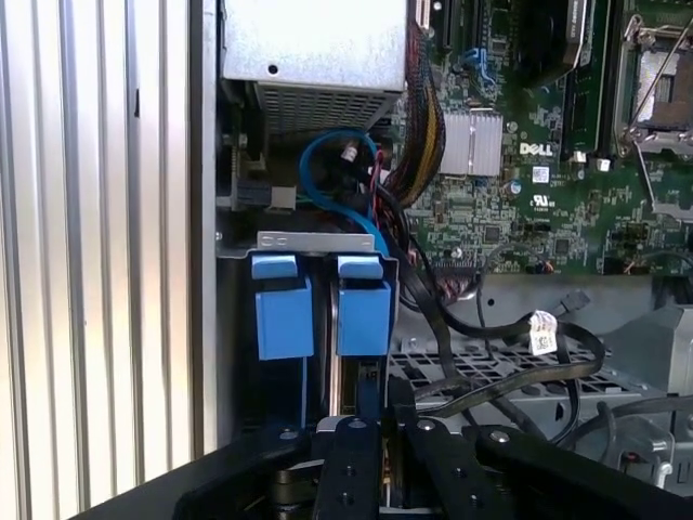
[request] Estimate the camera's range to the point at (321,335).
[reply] Approx. 17.3 cm.
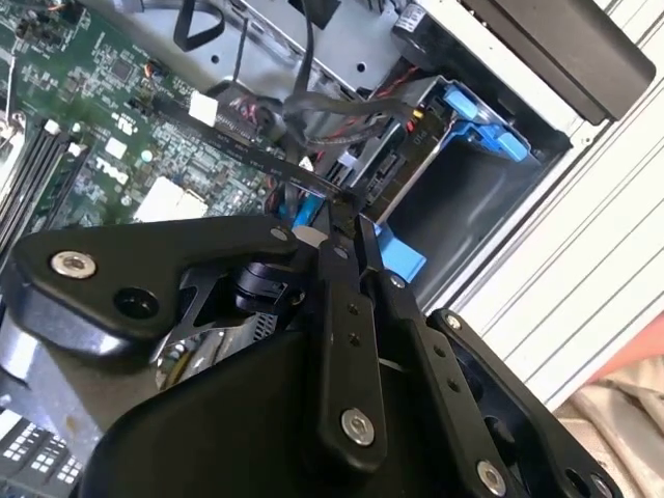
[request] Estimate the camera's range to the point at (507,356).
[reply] Approx. 42.1 cm.
